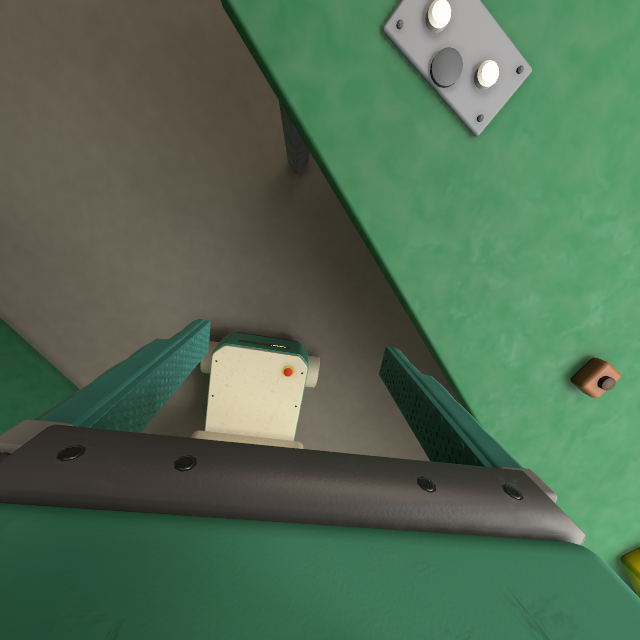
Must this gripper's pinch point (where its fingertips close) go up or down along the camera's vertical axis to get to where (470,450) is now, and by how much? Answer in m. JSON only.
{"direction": "down", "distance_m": 0.028}

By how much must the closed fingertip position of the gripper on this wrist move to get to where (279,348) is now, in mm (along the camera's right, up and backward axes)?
(-138, -87, -847)

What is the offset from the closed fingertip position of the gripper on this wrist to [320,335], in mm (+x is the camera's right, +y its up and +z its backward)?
(18, -48, -1037)

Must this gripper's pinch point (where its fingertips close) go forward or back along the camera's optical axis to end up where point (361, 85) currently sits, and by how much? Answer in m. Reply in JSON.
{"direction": "forward", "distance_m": 0.150}

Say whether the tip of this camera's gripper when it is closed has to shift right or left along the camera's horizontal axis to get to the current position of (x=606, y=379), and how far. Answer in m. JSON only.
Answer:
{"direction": "right", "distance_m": 0.495}

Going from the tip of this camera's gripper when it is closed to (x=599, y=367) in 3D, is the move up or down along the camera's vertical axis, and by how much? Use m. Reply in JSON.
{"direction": "down", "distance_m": 0.059}

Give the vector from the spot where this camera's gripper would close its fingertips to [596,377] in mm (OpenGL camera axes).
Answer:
(486, -76, -266)

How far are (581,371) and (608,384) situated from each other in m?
0.037

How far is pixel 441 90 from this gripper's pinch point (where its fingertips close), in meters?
0.391

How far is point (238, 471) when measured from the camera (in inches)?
2.51

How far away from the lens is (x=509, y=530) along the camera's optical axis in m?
0.062

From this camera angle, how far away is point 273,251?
1128 mm

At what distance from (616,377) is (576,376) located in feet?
0.180

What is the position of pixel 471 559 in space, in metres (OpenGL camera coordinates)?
(0.029, -0.046, -0.053)

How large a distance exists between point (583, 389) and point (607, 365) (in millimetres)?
54

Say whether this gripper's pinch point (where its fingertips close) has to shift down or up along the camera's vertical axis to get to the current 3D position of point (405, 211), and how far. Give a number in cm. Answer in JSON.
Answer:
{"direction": "up", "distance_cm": 17.9}

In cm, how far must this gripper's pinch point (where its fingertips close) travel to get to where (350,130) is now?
32.4

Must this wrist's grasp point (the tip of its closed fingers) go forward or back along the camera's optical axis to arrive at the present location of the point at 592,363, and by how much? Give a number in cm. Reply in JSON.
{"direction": "forward", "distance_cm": 27.8}

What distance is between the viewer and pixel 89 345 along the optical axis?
1.182 metres

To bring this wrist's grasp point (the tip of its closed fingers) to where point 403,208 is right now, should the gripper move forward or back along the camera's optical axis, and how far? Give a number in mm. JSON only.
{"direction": "forward", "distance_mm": 196}
